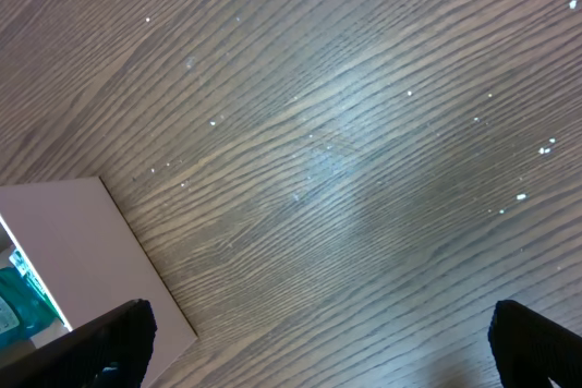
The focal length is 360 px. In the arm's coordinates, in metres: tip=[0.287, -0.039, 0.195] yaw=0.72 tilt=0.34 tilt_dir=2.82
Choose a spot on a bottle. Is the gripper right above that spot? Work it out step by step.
Bottle: pixel (11, 313)
Going straight down, the gripper lands at: (362, 200)
Offset right in the image ≈ -0.322 m
Offset up in the image ≈ -0.114 m
Image right, in the arm's axes = (cos(yaw), sin(yaw)) = (cos(0.72), sin(0.72)) = (0.752, 0.659)
Image up, in the arm's axes = (-sin(yaw), cos(yaw)) = (-0.659, 0.752)
Move = offset right * image right + offset up * image up = -0.322 * (0.752, 0.659) + (-0.114) * (-0.659, 0.752) = (-0.167, -0.298) m
Goal = tip + move = (0.287, -0.039) + (-0.167, -0.298) = (0.120, -0.337) m
Distance to move = sqrt((-0.167)^2 + (-0.298)^2) = 0.342 m
Lined up (within 0.02 m)? 0.342 >= 0.02, so no
